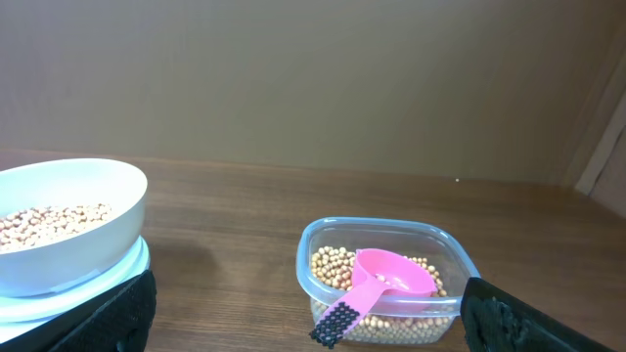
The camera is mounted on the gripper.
Along the approach direction, how far must the gripper still advance to reach the bowl seen at (42, 269)? Give it in inches. Leave out the unit. Answer: 4.5
how much do we shift the wrist sideways to center the fingers on the bowl seen at (42, 269)
Give it in inches. Leave out the unit. Use signs: + is right. Answer: -8.0
